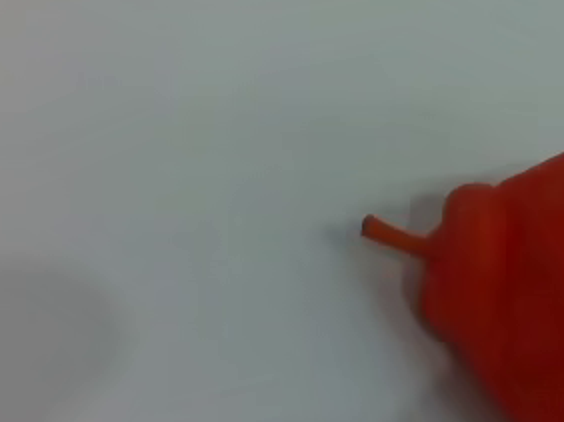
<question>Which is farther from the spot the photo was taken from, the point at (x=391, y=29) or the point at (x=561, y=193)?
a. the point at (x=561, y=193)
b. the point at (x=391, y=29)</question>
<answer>b</answer>
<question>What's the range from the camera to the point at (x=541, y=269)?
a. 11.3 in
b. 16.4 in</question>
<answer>a</answer>
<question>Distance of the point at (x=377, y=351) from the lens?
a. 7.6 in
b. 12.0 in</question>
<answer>b</answer>
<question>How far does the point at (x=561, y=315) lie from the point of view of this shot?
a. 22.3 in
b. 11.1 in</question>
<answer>b</answer>
